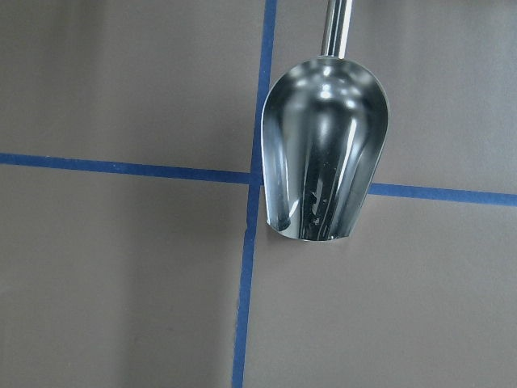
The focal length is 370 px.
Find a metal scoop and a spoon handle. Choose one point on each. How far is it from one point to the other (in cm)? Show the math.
Metal scoop: at (325, 112), depth ≈ 28.8 cm
Spoon handle: at (338, 44), depth ≈ 27.7 cm
Difference in the image plane ≈ 4.8 cm
Depth difference = 28.8 - 27.7 = 1.1 cm
Straight-line distance = √(difference in the image plane² + depth difference²) = √(4.8² + 1.1²) = 4.9 cm
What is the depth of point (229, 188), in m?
0.331
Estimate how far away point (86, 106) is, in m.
0.337
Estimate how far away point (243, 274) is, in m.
0.330
